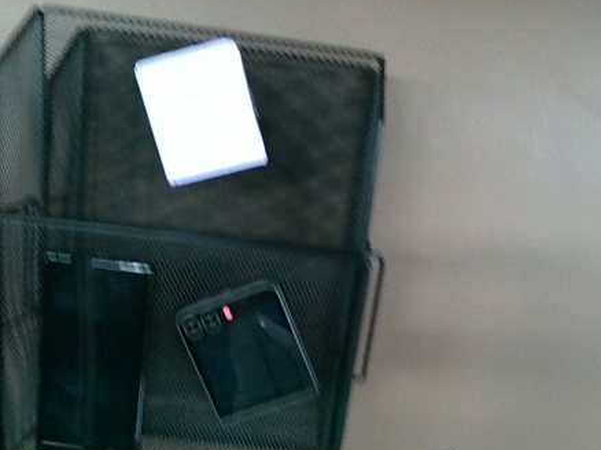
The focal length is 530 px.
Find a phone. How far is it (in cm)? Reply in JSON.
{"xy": [242, 339], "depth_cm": 34.7}
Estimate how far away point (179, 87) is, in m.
0.36
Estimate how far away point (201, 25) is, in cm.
43.3
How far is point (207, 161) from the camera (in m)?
0.38
